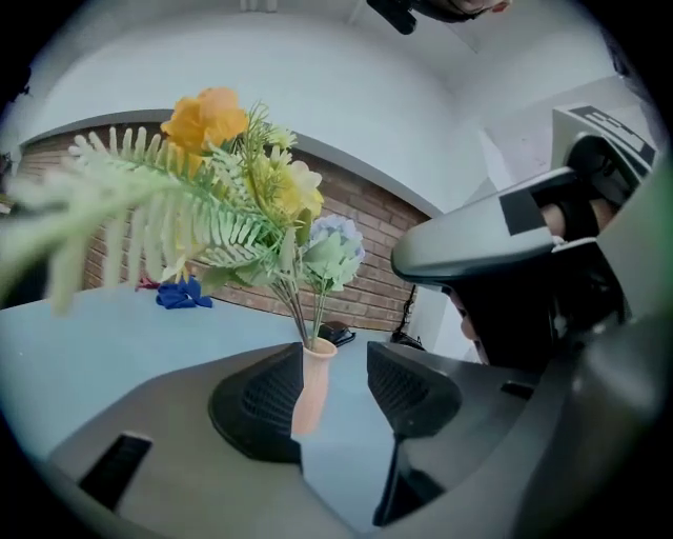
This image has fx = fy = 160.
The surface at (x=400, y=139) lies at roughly 24 in from the camera.
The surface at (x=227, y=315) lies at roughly 17 in from the camera.
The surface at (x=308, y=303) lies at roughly 25 in from the camera.
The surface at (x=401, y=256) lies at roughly 3 in from the camera.
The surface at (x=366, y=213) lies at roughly 28 in from the camera.
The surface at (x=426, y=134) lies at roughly 27 in from the camera.
